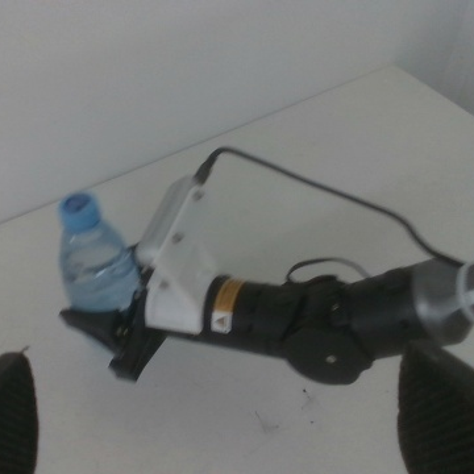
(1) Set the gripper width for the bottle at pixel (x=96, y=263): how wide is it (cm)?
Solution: 5.2 cm
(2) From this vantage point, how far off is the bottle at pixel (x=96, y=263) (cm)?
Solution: 45.5 cm
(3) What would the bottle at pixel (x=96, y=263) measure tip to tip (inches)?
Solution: 3.9 in
